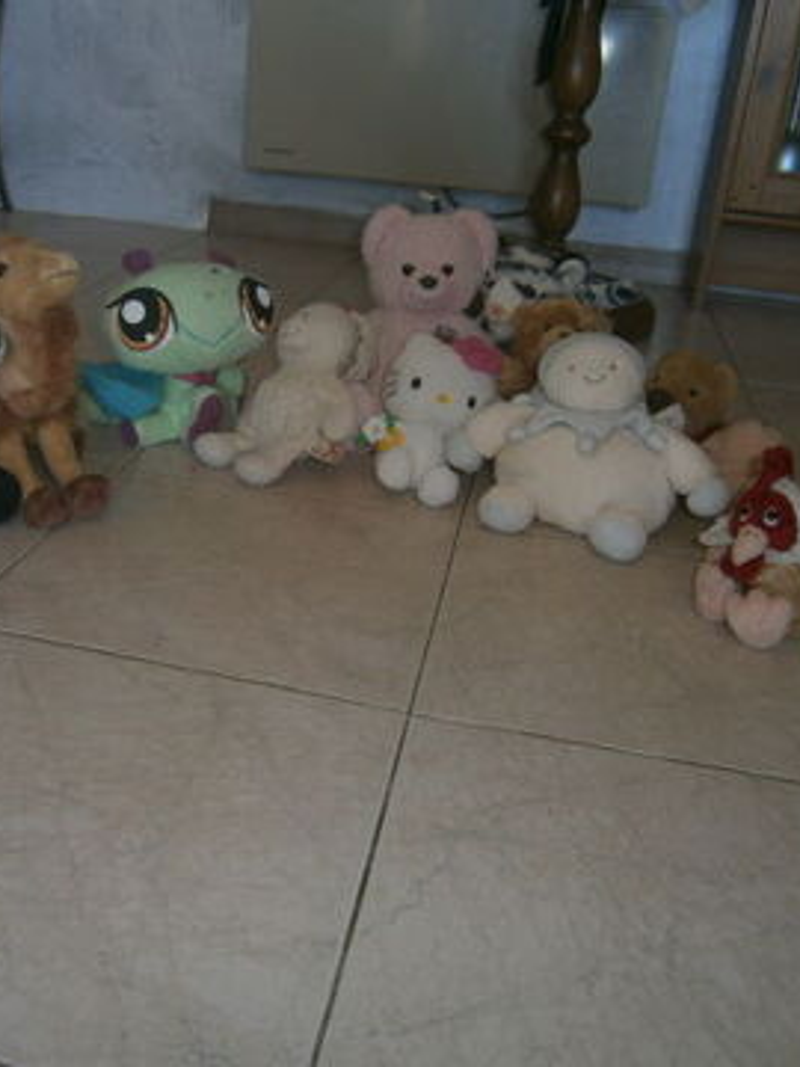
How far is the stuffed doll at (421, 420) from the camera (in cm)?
106.4
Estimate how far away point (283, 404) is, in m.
1.019
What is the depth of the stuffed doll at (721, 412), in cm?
112.9
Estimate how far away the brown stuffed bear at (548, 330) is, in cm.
121.5
